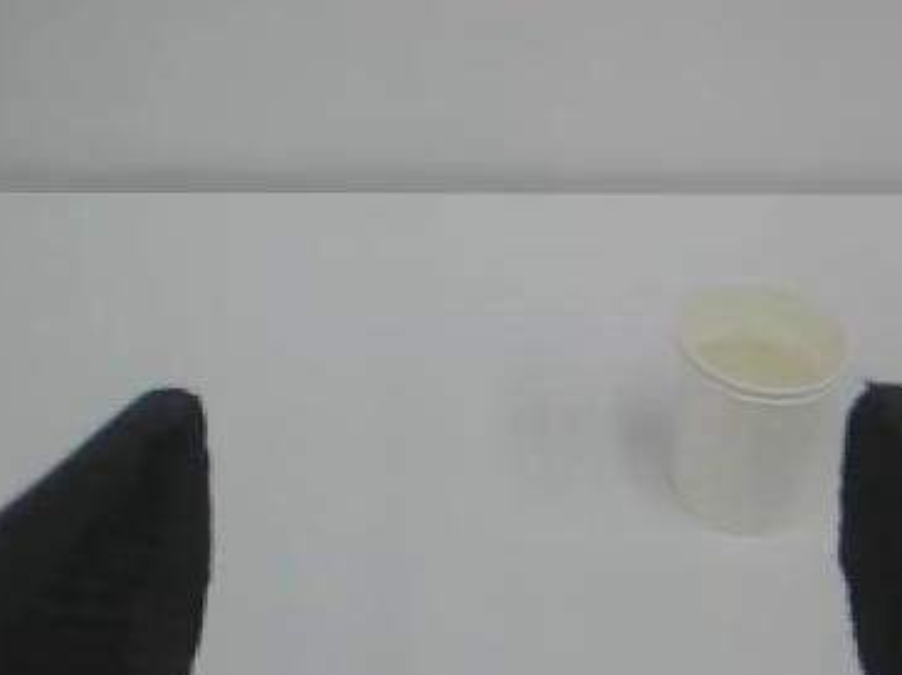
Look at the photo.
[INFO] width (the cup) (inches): 2.2
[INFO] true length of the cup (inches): 4.1
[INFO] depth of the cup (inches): 20.7
